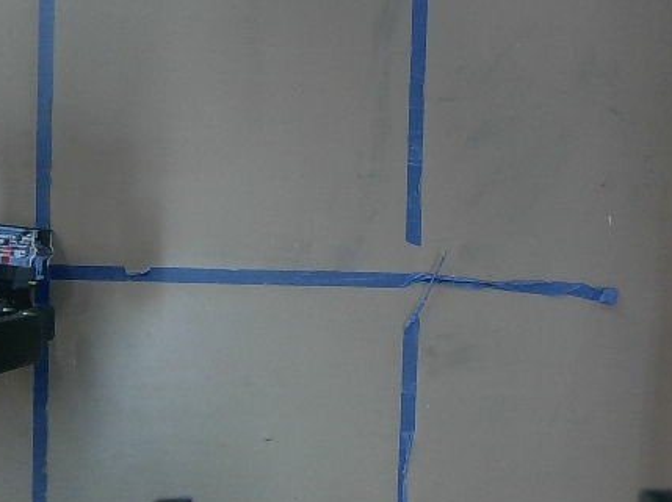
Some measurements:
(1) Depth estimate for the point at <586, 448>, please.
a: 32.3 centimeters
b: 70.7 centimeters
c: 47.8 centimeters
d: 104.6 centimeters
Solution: c
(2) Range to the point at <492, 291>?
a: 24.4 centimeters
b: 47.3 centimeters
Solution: b
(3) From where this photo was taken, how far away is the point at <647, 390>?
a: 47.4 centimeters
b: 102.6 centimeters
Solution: a
